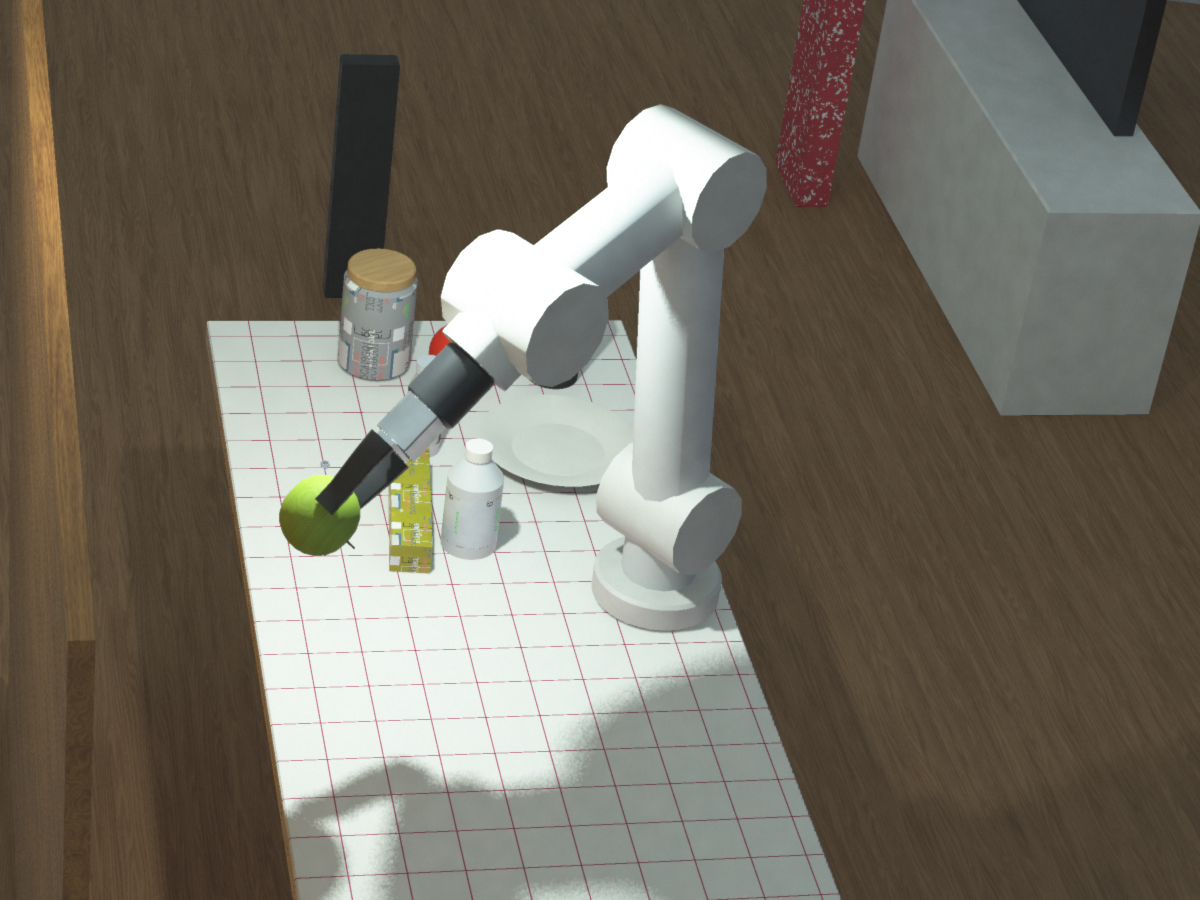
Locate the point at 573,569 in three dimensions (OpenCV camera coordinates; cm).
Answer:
(-3.0, 13.4, 319.2)

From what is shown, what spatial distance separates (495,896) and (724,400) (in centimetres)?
203.7

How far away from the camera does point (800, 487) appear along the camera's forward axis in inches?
177.11

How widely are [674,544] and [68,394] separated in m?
0.889

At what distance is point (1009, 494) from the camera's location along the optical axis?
4553mm

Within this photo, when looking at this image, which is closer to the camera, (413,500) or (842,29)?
(413,500)

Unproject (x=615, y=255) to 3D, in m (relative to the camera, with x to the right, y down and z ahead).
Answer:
(0.015, -0.185, 2.722)

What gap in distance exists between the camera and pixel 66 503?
7.222 ft

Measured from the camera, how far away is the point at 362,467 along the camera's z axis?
8.605 ft

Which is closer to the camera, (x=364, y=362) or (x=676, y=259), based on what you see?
(x=676, y=259)

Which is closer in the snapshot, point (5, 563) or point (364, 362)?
point (364, 362)

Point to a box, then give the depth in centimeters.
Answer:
[411,518], 317.2 centimeters

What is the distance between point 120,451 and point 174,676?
0.551 m

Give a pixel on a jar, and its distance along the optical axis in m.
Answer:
(377, 315), 3.407 m

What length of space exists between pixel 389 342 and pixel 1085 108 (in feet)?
6.032

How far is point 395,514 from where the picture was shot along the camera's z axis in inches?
124.99

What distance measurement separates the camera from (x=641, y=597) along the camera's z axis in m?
3.105

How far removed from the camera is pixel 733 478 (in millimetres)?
4497

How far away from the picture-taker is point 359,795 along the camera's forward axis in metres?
2.834
